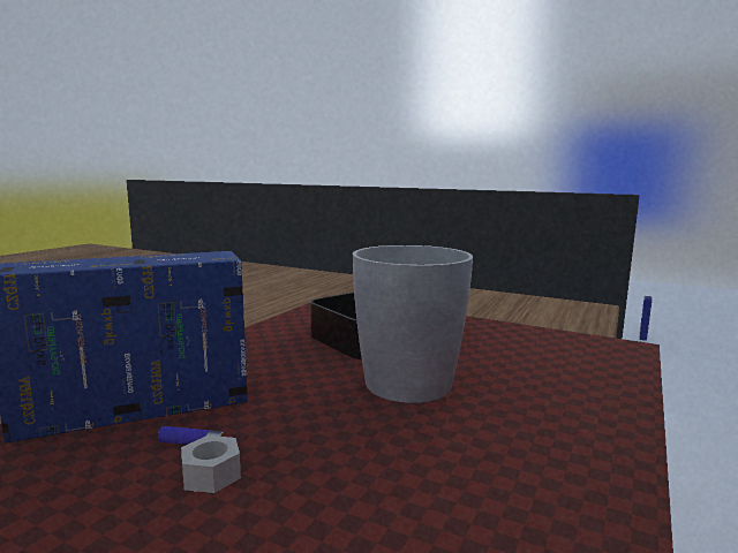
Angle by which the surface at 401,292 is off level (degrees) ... 86°
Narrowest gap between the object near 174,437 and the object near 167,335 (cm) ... 3.2cm
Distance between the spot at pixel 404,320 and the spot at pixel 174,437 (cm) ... 17.8cm
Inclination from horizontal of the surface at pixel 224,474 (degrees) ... 90°
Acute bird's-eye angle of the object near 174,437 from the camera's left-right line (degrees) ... 9°
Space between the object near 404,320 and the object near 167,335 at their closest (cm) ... 8.7cm
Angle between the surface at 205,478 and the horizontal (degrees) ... 90°
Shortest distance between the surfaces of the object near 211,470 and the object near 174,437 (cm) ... 1.0cm
